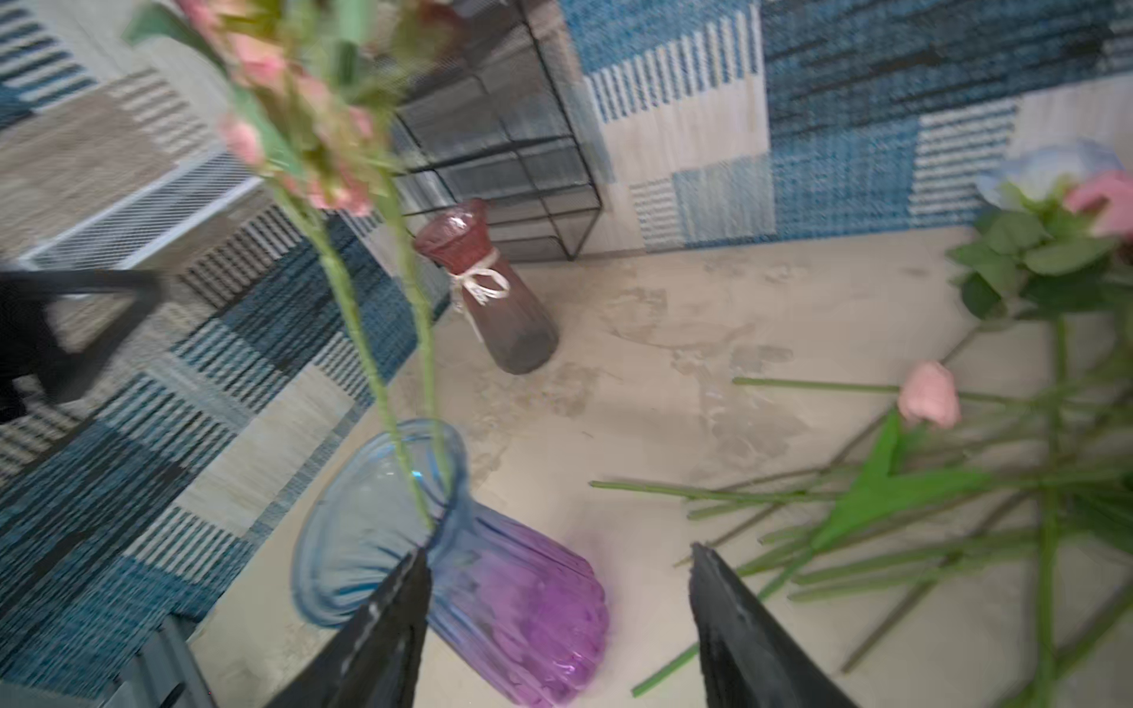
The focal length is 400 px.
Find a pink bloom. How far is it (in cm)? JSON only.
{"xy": [926, 402], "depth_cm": 28.6}
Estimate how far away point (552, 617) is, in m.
0.262
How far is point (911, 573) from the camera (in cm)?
26.5
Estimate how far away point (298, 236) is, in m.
0.668
